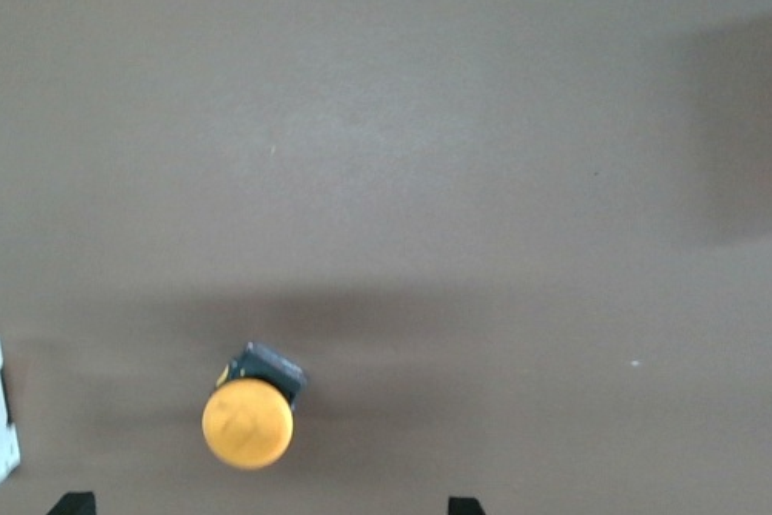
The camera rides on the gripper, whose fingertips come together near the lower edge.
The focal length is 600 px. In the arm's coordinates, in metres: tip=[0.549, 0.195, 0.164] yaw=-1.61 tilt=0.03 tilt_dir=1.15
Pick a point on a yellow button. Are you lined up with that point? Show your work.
Yellow button: at (245, 415)
Spot straight below the gripper: (302, 382)
Gap right in the picture: about -0.021 m
Gap up in the picture: about -0.001 m
Picture right, in the arm's axes = (cos(yaw), sin(yaw)) = (cos(-1.61), sin(-1.61)) = (-0.039, -0.999)
Picture up, in the arm's axes = (-sin(yaw), cos(yaw)) = (0.999, -0.039)
Move = gap right * picture right + gap up * picture up = -0.021 * (-0.039, -0.999) + (-0.001) * (0.999, -0.039) = (0.000, 0.021) m
Goal = tip + move = (0.549, 0.195) + (0.000, 0.021) = (0.549, 0.216) m
Distance to move = sqrt(0.000^2 + 0.021^2) = 0.021 m
Lined up (within 0.02 m)? 0.021 >= 0.02, so no
